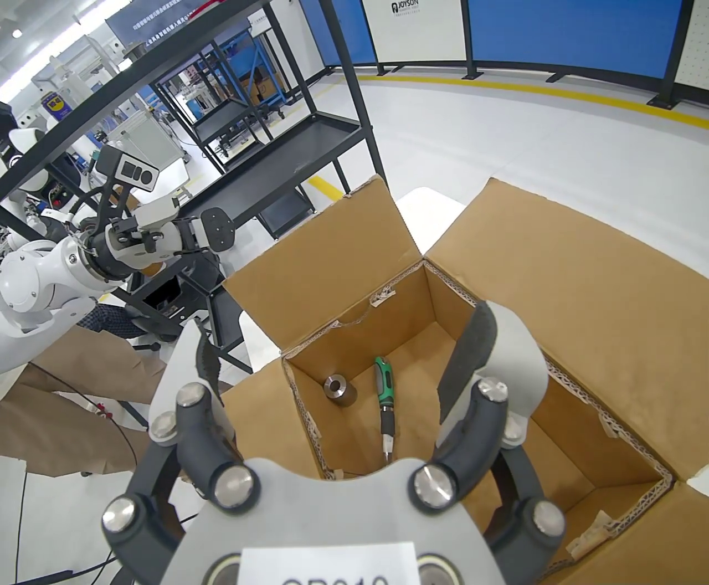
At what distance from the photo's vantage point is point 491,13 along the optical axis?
1735 mm

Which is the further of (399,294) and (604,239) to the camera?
(399,294)

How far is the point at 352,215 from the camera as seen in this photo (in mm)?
320

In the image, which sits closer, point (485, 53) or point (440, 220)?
point (440, 220)

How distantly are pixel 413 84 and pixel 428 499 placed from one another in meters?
3.373

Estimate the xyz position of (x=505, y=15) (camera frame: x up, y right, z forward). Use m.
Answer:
(1.959, 1.161, 1.673)

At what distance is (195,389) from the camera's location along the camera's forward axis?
0.082m

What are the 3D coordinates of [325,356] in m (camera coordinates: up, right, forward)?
(-0.094, -0.025, 0.391)

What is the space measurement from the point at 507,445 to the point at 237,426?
1.012 ft

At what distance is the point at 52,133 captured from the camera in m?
0.436

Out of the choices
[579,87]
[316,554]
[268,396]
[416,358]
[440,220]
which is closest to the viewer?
[316,554]

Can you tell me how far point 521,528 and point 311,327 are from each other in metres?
0.310

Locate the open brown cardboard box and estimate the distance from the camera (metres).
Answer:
[332,267], 0.337 metres

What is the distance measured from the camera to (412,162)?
1.849m

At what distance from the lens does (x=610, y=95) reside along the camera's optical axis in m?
1.493

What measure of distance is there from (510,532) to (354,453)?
348 millimetres

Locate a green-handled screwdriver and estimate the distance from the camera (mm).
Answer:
(385,393), 398 mm

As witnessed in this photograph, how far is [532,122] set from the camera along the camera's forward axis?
1633 mm

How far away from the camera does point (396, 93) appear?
2.576m
